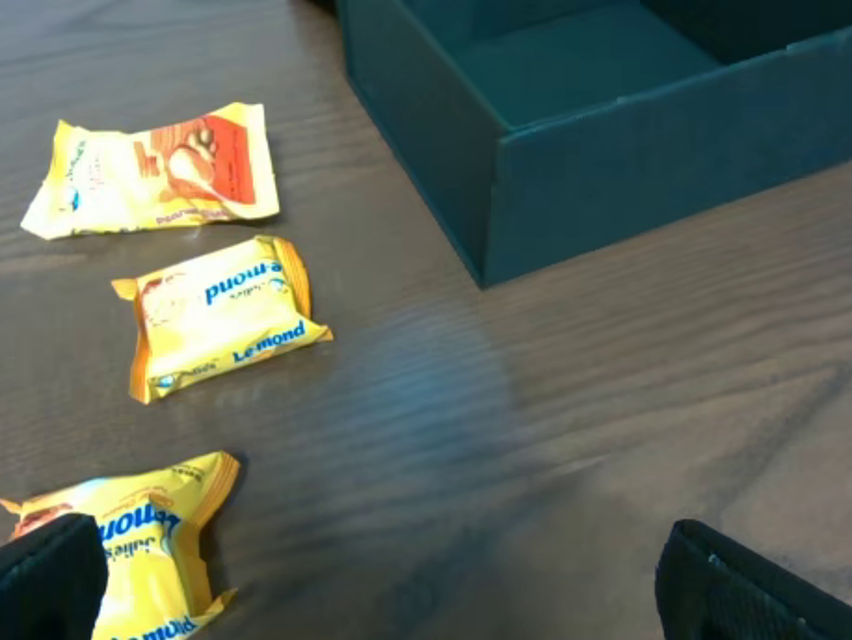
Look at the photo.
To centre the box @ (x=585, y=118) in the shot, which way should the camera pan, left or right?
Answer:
right
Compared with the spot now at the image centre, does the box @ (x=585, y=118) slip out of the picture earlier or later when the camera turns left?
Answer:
earlier
